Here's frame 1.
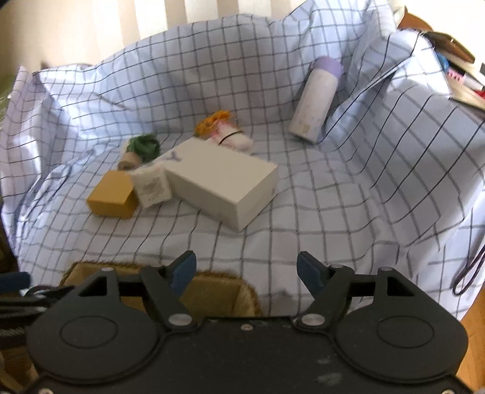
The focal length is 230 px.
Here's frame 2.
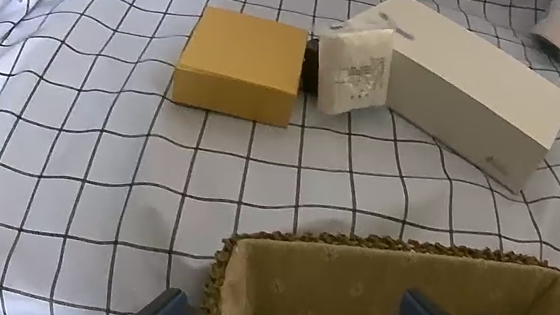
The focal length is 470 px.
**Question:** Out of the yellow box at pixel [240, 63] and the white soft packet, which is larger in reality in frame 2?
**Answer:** The yellow box

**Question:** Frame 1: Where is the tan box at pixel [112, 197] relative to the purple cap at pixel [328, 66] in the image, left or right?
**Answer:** Left

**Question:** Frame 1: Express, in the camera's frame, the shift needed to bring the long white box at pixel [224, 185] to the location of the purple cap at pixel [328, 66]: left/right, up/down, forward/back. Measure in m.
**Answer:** 0.187 meters to the right; 0.244 meters up; 0.094 meters forward

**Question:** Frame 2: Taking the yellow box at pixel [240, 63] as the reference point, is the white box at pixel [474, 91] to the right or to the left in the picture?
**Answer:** Right

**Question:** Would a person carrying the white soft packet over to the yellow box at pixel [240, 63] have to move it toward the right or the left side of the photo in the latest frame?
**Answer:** Left

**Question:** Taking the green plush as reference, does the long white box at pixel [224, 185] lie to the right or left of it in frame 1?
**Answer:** Right

